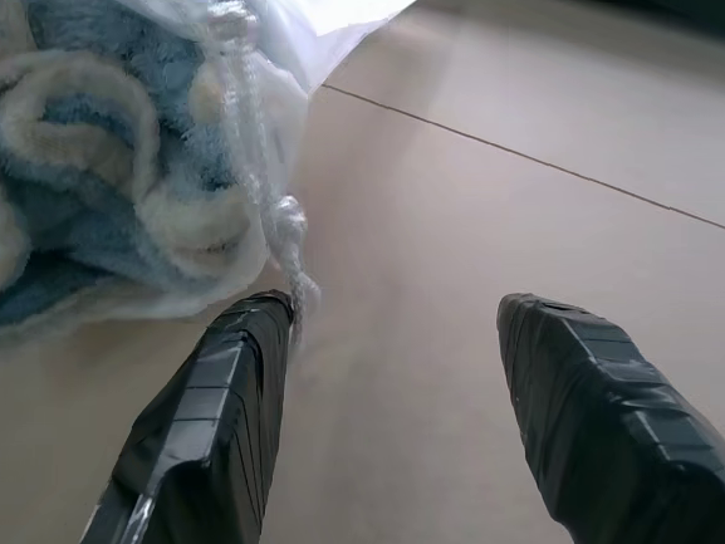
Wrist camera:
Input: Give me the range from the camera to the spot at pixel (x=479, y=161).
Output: 7.8 inches
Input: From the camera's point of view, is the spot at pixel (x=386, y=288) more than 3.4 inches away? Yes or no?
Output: yes
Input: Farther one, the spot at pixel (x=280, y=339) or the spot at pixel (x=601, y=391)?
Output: the spot at pixel (x=280, y=339)
